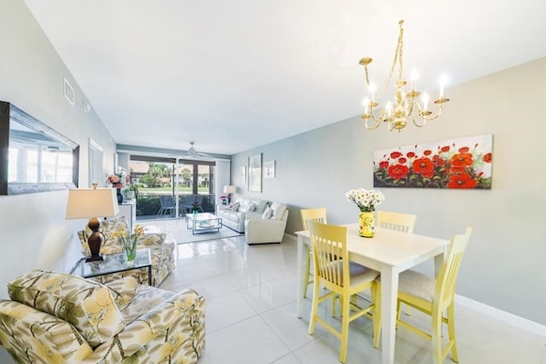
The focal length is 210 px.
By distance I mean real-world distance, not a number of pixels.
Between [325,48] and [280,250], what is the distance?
3496 millimetres

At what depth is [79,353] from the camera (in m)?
0.93

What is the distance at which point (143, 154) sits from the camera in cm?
744

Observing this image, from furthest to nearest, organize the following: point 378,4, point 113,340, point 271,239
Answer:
1. point 271,239
2. point 378,4
3. point 113,340

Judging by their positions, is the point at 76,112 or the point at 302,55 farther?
the point at 76,112

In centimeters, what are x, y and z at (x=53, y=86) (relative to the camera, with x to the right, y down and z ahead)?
(-193, -84, 199)

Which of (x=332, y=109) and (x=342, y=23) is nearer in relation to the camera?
(x=342, y=23)

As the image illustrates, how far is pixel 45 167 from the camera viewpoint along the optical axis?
1.80m

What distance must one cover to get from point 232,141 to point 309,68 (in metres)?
4.12

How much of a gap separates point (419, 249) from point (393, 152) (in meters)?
1.77

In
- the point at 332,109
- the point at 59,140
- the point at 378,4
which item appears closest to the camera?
the point at 378,4

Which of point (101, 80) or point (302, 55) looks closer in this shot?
point (302, 55)

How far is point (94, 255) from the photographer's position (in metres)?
2.22

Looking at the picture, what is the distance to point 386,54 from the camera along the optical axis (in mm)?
1910

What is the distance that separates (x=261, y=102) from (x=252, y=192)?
13.4 feet

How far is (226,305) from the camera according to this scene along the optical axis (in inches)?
91.5

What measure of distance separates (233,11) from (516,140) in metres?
2.83

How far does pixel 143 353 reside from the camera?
1218mm

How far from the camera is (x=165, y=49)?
1987mm

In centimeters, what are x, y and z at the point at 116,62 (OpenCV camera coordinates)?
(-156, -119, 223)

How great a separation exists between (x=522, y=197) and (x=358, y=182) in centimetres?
185

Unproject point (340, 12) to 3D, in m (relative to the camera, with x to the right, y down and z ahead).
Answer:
(0.48, -1.17, 1.49)

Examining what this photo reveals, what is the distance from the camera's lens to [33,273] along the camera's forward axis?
3.81 feet
